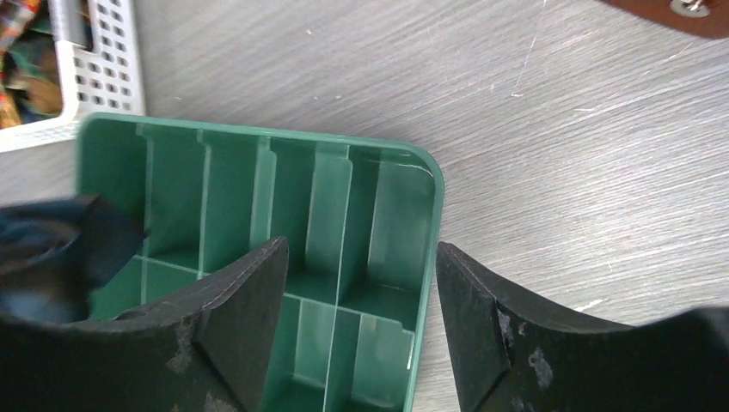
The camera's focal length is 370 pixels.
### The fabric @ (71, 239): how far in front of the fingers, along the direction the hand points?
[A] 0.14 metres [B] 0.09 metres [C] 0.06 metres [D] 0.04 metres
D

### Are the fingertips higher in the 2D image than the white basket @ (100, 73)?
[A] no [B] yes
A

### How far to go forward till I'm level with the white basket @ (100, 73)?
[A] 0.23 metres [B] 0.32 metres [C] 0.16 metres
A

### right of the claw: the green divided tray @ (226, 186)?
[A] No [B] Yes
A

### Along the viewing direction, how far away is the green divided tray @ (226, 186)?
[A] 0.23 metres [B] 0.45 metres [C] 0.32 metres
C

